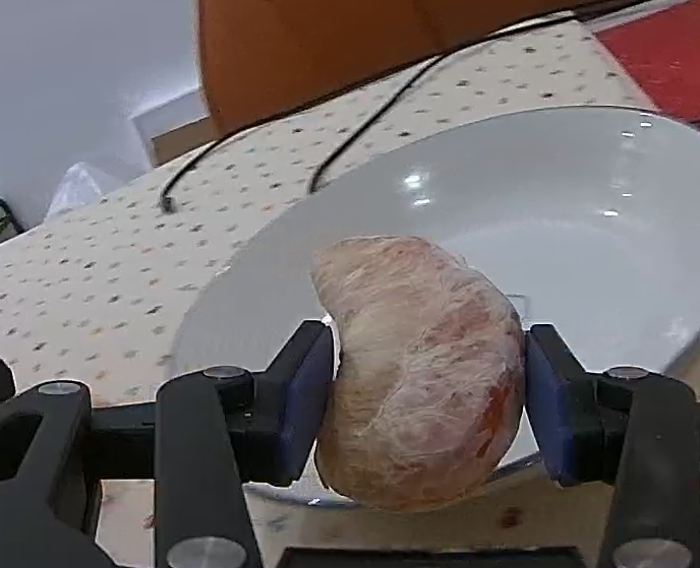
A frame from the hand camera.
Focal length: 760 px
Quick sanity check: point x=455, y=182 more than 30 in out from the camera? no
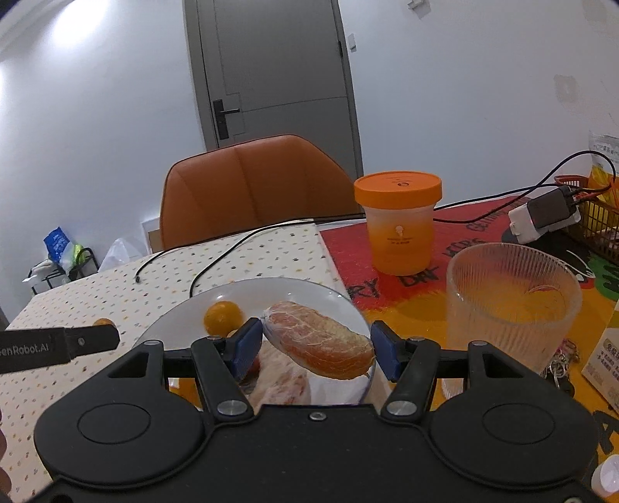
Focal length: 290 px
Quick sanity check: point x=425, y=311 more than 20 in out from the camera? no
